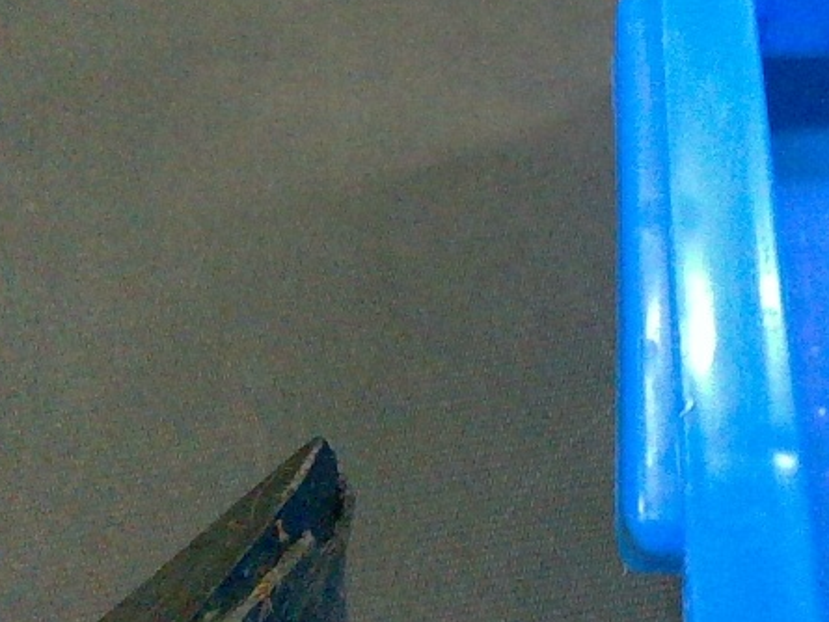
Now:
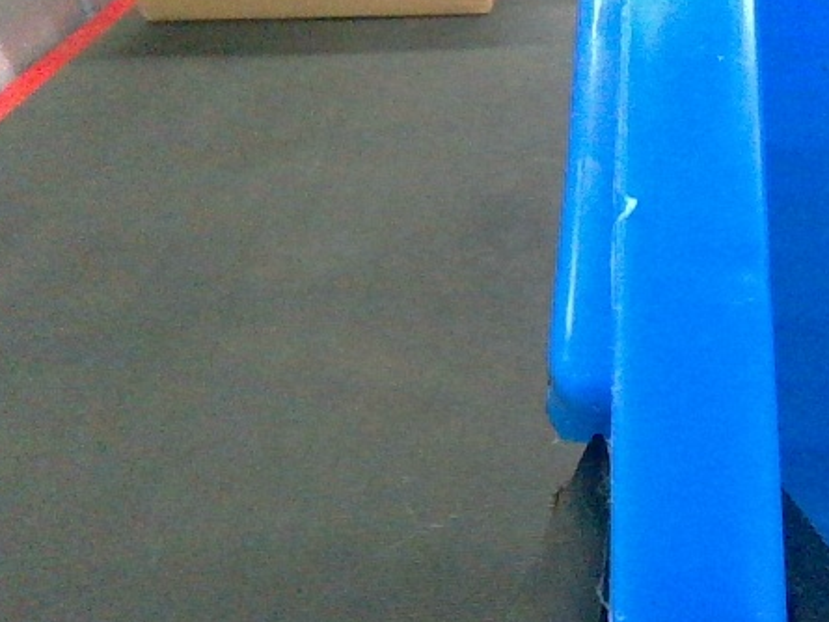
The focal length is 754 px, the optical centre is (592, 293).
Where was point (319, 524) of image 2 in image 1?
[540, 350]
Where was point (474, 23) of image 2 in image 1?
out of view
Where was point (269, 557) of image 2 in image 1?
[482, 404]
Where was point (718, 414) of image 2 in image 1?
moved
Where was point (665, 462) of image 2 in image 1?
moved
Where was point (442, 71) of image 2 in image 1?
out of view
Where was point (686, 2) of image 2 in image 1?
moved
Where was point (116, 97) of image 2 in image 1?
out of view
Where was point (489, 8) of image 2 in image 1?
out of view
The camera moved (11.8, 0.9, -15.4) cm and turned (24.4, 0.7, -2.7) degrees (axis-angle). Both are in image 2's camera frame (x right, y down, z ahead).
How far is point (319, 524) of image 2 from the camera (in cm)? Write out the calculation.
Match in image 1: (540, 350)
Lens distortion: small
Without the rotation = (540, 350) rotated by (-24.4, -0.7, 2.7) degrees = (511, 703)
Parallax in x = 511 - 319 = 192 px
Pixels from centre = 511 - 592 = -81 px
Depth = (focal length * move right - pixels from centre * move ahead) / parallax = (754 * 11.8 - (-81) * (-15.4)) / 192 = (8897.2 - 1247.4) / 192 = 7649.8 / 192 = 39.8 cm
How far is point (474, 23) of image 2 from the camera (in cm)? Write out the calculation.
Match in image 1: out of view, so can't triangulate
Estimated depth ≈ 96.2 cm
